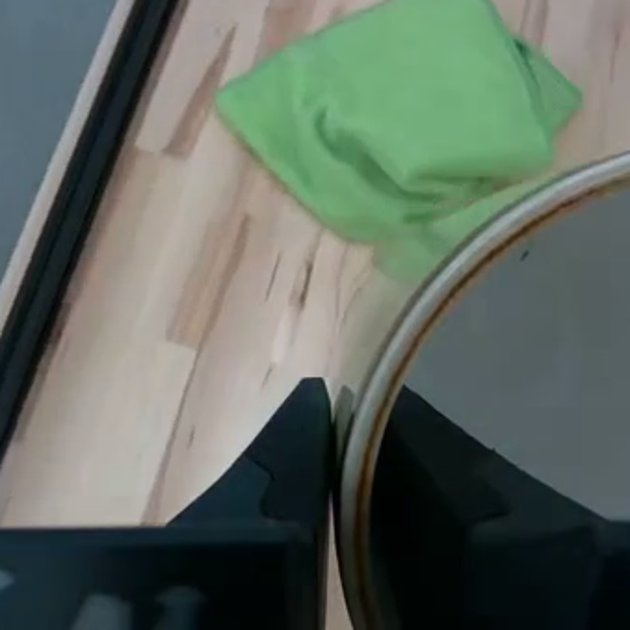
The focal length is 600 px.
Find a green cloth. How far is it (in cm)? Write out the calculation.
Position in the image: (402, 112)
Endpoints: (306, 205), (501, 19)
Size in the image = √((501 - 306)² + (205 - 19)²) = 269 px
True size ≈ 15.9 cm
Depth = focal length · true size / size in the image = 600 · 15.9 / 269 = 35.5 cm
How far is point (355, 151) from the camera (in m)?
0.339
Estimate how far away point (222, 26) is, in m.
0.414
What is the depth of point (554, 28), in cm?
38.3
